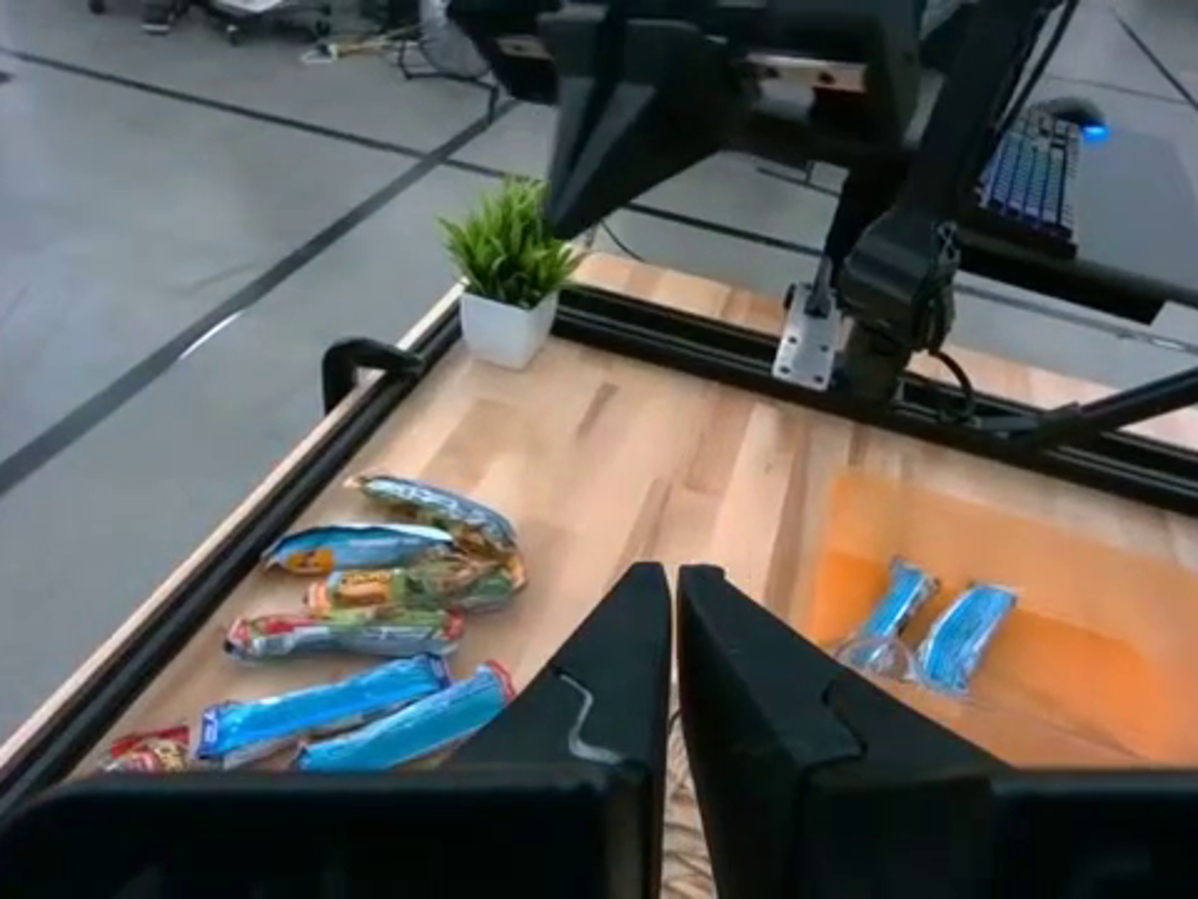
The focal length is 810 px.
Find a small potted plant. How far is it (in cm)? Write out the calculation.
Pixel: (510, 258)
Edges: (499, 188), (531, 360)
Apparent span = √((531 - 499)² + (360 - 188)²) = 175 px
Physical span ≈ 14.3 cm
Depth = focal length × physical span / apparent span = 810 × 14.3 / 175 = 66.2 cm
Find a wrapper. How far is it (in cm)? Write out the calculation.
Pixel: (250, 727)
Edges: (197, 742), (447, 680)
Apparent span = √((447 - 197)² + (742 - 680)²) = 258 px
Physical span ≈ 12.9 cm
Depth = focal length × physical span / apparent span = 810 × 12.9 / 258 = 40.5 cm
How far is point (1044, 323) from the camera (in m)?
2.462
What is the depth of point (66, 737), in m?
0.401
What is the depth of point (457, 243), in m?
0.658
